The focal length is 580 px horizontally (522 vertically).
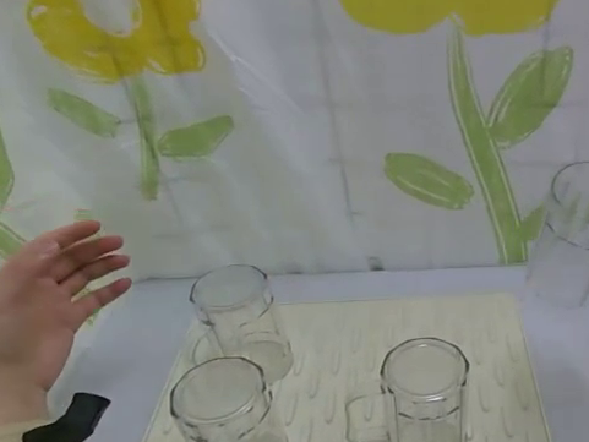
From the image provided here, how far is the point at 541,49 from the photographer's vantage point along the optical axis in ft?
1.830

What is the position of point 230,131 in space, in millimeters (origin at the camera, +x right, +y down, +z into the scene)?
(-65, -109, 680)

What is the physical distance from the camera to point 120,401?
0.736 m

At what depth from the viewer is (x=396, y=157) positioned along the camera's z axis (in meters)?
0.662

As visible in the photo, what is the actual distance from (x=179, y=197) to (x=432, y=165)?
0.297m

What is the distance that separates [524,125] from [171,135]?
1.272 ft

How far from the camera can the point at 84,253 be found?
614 mm

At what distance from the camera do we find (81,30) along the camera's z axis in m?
0.614

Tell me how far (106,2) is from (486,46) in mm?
358

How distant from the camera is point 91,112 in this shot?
2.203 ft

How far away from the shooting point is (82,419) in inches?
19.55

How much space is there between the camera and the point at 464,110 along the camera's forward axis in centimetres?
61.5

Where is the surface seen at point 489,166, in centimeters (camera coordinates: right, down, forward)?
(22.7, -7.2, 65.3)

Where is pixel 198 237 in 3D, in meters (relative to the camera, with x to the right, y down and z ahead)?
(-0.112, 0.022, 0.782)

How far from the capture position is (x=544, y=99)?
1.939 feet
